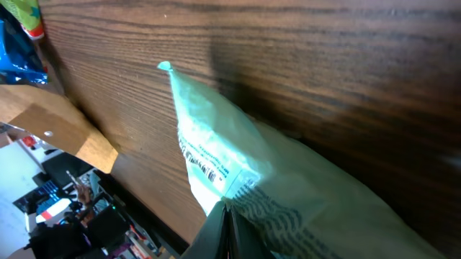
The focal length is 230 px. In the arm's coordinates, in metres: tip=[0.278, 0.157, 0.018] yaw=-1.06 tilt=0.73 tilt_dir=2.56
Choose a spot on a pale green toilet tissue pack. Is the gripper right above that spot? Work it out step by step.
Pale green toilet tissue pack: pixel (320, 219)
Going straight down, the gripper lands at: (268, 166)
Error right in the image ≈ 0.030 m
Error up in the image ≈ 0.029 m (measured in the arm's xy plane; from this camera angle, the point appears below the landing spot)
Image right, in the arm's axes = (cos(yaw), sin(yaw)) = (cos(-1.06), sin(-1.06)) = (0.489, -0.872)
Image up, in the arm's axes = (-sin(yaw), cos(yaw)) = (0.872, 0.489)
Move = error right × image right + error up × image up = 0.030 × (0.489, -0.872) + 0.029 × (0.872, 0.489) = (0.040, -0.012) m
Target = tip + move = (0.278, 0.157) + (0.040, -0.012) = (0.318, 0.145) m
Distance to move = √(0.040² + (-0.012)²) = 0.042 m
Lined up (within 0.02 m)? 0.042 ≥ 0.02, so no
